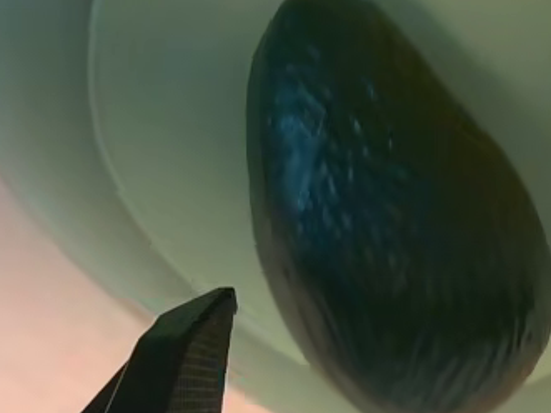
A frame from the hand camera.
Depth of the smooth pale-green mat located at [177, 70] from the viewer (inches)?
6.3 inches

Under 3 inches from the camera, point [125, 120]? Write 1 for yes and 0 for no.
0

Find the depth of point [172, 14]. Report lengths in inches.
6.2 inches

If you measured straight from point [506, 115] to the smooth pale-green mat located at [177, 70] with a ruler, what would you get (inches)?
3.1 inches

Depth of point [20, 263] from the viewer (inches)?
7.0 inches

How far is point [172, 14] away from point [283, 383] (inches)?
3.9 inches

